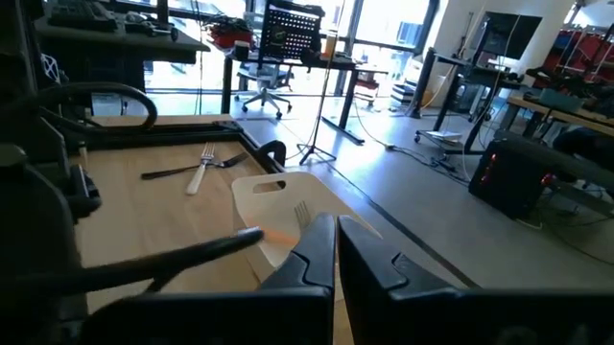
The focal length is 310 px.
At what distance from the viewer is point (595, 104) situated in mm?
2426

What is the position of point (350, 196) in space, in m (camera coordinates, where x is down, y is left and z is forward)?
(0.185, -0.288, 2.365)

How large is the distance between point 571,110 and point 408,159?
1.369 m

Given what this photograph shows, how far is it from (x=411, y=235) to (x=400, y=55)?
13.013 ft

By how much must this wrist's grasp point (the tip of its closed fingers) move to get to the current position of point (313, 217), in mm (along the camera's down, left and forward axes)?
(53, 10, 388)

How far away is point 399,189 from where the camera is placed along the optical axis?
2623mm

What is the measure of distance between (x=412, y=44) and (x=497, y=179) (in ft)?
11.010

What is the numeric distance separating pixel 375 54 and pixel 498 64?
6.691 ft

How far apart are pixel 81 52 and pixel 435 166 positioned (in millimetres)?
3055

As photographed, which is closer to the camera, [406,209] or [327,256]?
[327,256]

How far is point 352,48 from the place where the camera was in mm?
4683

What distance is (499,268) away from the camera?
6.339 ft

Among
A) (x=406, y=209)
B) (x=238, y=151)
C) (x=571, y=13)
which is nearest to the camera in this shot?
(x=238, y=151)

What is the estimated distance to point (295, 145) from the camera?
3005mm

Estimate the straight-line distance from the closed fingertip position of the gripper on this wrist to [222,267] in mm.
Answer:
340

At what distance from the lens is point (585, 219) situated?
9.077 feet

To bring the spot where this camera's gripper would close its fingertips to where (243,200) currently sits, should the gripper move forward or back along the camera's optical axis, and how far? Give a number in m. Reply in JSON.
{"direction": "forward", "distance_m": 0.342}

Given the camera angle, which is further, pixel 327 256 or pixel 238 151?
pixel 238 151

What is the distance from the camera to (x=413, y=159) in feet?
10.721

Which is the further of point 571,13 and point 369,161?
point 571,13

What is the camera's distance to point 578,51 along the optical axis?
3.747 metres

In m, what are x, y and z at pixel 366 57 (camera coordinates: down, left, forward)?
(-1.804, -0.838, 4.880)

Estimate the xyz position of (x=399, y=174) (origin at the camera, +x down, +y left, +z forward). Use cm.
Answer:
(2.2, -80.2, 287.4)

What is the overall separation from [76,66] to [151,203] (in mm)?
665

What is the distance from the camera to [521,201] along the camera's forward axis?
2.491 meters

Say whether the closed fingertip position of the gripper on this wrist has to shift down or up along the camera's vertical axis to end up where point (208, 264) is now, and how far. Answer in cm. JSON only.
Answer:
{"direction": "down", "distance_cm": 10.2}

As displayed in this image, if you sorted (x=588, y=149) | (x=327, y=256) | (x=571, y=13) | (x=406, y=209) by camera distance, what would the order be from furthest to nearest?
(x=571, y=13) > (x=588, y=149) > (x=406, y=209) > (x=327, y=256)
